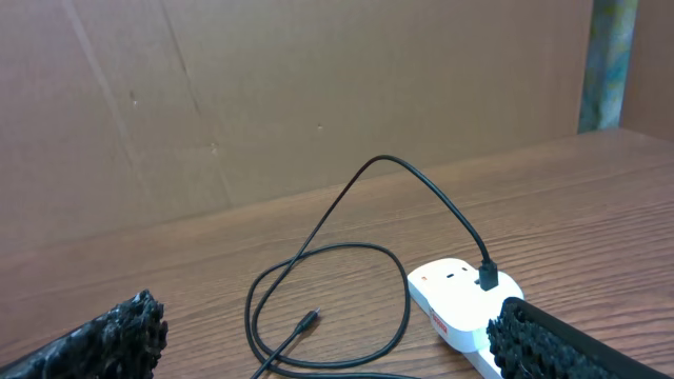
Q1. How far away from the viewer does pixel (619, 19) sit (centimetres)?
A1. 56.8

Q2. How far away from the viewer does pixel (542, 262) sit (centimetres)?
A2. 35.7

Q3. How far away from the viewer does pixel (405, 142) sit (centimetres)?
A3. 62.6

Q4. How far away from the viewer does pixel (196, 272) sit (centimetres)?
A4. 47.0

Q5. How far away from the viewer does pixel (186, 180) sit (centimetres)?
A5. 62.5

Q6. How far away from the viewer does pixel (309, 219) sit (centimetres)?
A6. 54.5

